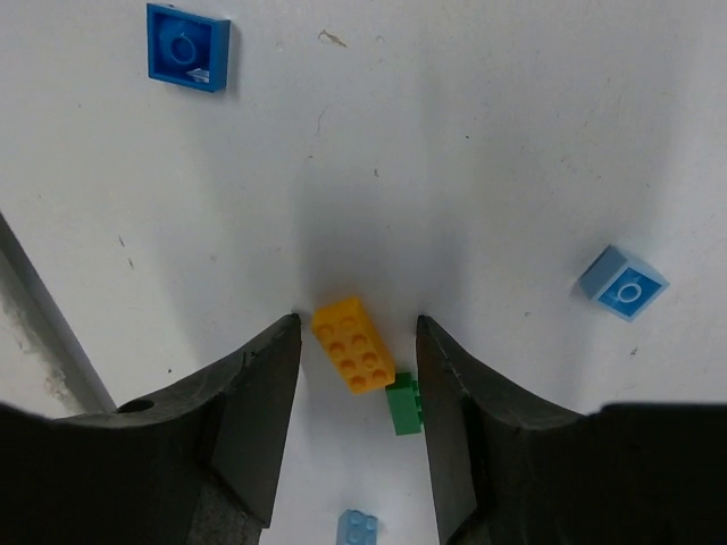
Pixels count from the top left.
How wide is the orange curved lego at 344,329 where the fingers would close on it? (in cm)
1.7 cm

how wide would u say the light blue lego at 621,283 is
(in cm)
1.9 cm

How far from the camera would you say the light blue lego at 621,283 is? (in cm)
12.7 cm

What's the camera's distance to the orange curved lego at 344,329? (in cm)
14.0 cm

